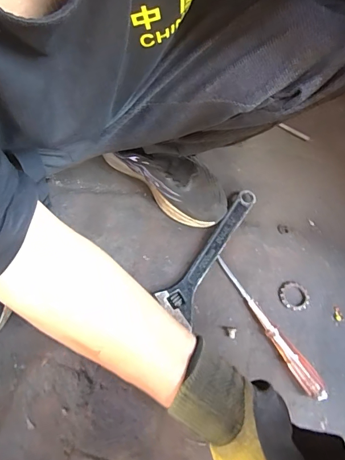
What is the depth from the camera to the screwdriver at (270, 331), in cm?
55.7
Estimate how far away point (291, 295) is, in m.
0.587
